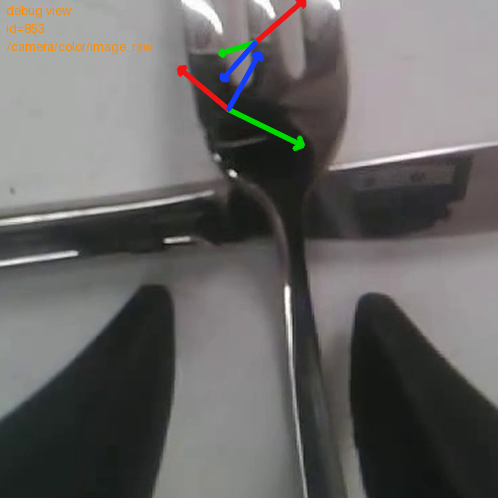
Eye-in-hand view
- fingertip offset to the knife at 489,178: Right: 3.9 cm, up: 3.4 cm, forward: 0.9 cm.
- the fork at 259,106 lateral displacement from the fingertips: Left: 0.1 cm.
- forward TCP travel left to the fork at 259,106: 0.6 cm.
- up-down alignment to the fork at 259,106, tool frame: Up: 4.7 cm.
